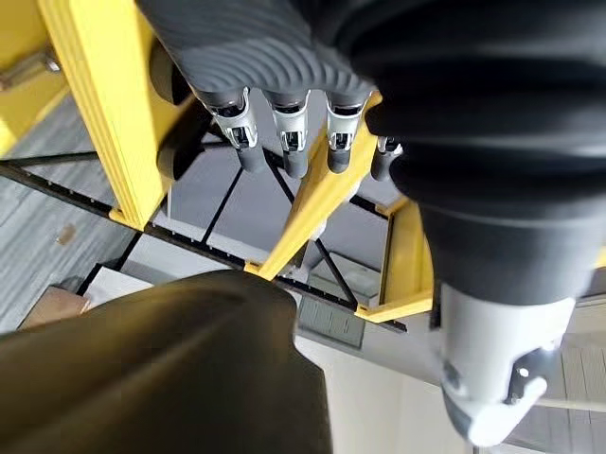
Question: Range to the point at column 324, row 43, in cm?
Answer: Seen from the camera, the point at column 324, row 43 lies at a depth of 6.8 cm.

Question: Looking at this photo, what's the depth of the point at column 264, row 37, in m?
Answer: Relative to the camera, the point at column 264, row 37 sits at a depth of 0.076 m.

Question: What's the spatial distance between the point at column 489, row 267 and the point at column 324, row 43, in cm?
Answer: distance from the point at column 489, row 267 to the point at column 324, row 43 is roughly 6.5 cm

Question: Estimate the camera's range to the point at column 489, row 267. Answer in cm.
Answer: The estimated depth of the point at column 489, row 267 from the camera is 7.0 cm.

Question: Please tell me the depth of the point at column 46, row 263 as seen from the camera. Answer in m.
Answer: From the viewpoint of this photo, the point at column 46, row 263 is 1.212 m away.

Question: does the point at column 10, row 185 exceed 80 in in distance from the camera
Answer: no

